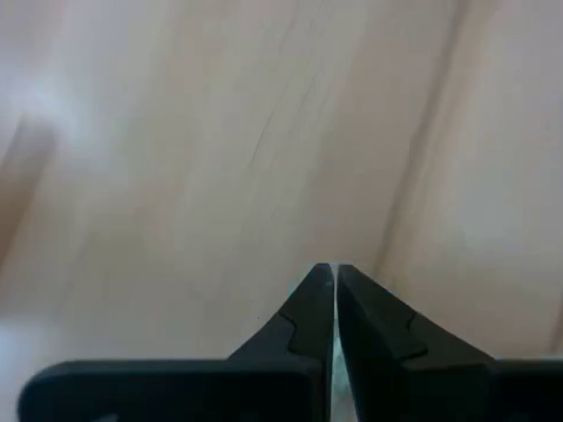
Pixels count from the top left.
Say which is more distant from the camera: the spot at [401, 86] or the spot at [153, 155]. the spot at [153, 155]
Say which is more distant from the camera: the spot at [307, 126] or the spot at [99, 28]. the spot at [99, 28]
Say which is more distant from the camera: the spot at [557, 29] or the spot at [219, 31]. the spot at [219, 31]
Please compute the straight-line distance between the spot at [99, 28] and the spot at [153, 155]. 6.6 centimetres
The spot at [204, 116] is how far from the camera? 14.7 centimetres
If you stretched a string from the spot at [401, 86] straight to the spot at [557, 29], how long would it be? 5.3 centimetres
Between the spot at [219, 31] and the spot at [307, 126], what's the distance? 5.5 centimetres
